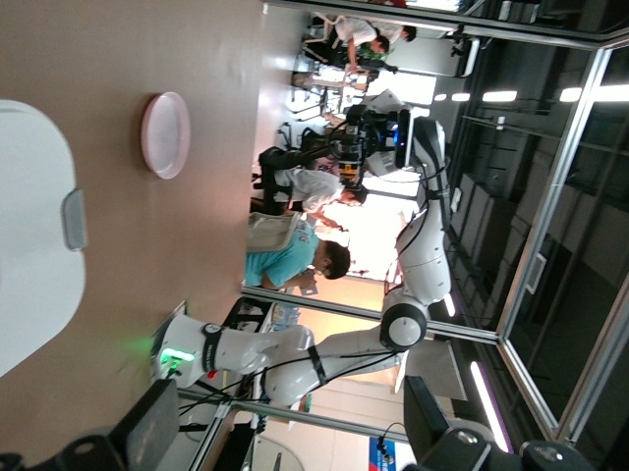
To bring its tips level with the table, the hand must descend 42 cm.
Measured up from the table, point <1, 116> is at 14 cm.
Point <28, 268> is 15 cm above the table.
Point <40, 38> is 0 cm above the table.
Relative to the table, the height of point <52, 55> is 0 cm.
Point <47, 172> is 15 cm above the table.
